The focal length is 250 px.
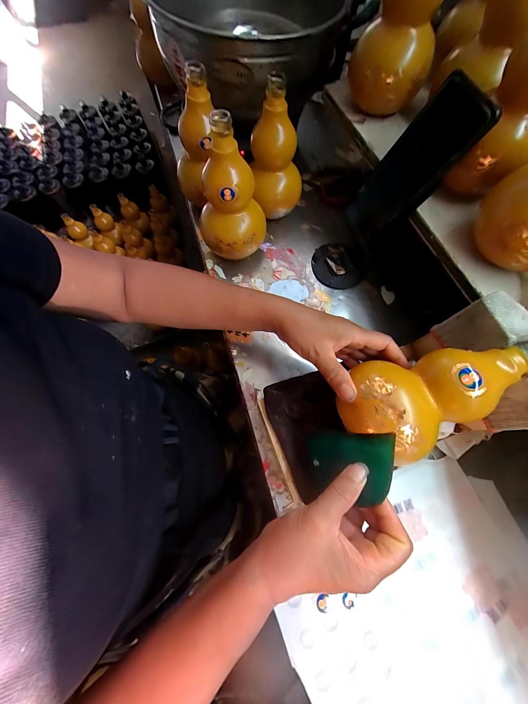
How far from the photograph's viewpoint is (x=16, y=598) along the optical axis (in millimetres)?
126

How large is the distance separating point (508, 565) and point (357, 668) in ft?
0.67

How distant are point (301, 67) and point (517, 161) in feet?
1.05

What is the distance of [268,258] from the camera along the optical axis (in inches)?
16.70

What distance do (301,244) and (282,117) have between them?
0.17m

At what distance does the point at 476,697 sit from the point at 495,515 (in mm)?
169

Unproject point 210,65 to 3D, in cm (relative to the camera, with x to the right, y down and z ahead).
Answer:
(-7.4, -39.4, 33.8)

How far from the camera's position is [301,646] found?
254 mm

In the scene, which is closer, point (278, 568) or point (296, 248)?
point (278, 568)

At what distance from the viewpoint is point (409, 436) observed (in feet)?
0.68

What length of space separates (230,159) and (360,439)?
13.35 inches

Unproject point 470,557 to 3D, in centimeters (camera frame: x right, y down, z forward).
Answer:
(24.2, 24.1, 28.8)

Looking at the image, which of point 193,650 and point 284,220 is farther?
point 284,220

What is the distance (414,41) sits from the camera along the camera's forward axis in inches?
11.95

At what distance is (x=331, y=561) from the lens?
0.18 m

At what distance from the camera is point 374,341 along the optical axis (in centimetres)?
25.5

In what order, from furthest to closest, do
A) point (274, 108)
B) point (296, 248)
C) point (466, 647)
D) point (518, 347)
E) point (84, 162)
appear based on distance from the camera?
point (84, 162) → point (296, 248) → point (274, 108) → point (466, 647) → point (518, 347)

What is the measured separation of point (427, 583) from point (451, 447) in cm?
15.6

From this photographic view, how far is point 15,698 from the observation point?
12.0cm

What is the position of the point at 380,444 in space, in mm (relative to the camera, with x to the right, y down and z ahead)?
(100, 79, 211)

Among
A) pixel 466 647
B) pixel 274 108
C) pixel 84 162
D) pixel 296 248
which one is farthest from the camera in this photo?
pixel 84 162

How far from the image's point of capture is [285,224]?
0.46m

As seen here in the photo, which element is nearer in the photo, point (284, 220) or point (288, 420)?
point (288, 420)
